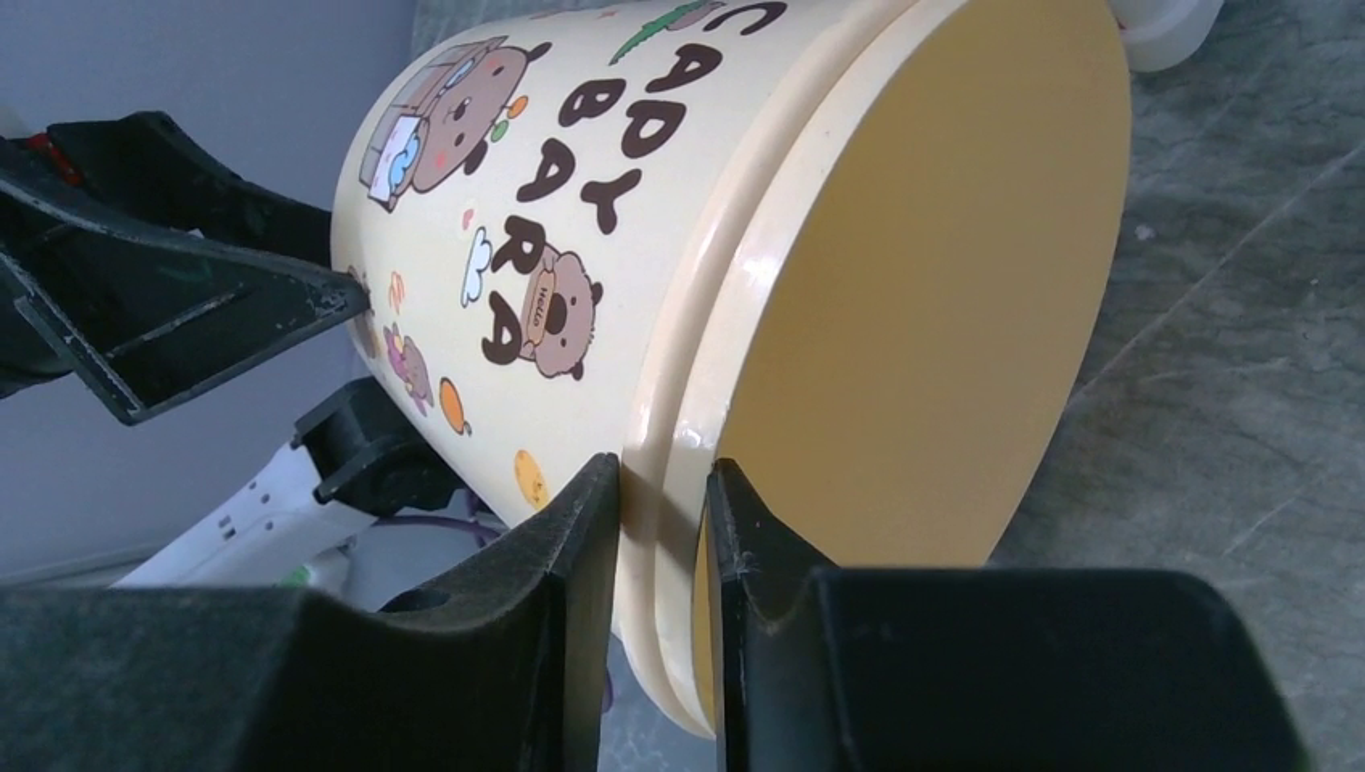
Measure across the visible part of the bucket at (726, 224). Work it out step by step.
Physical span ≈ 25.8 cm
Edges: (372, 367), (1077, 367)
Span in pixels = 1077 - 372 = 705 px
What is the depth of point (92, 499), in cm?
61.4
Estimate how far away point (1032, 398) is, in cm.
26.1
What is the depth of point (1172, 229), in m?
0.267
